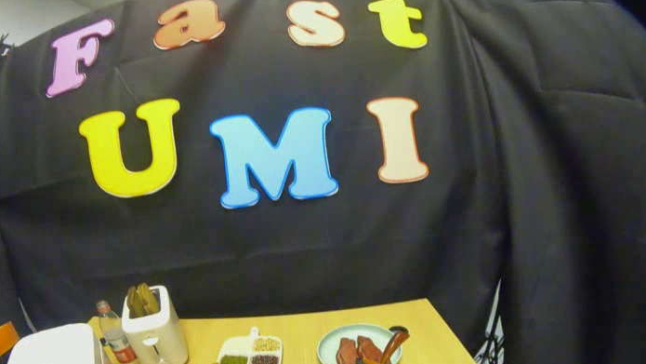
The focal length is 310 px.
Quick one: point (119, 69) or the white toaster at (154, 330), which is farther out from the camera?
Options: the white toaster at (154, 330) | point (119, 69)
point (119, 69)
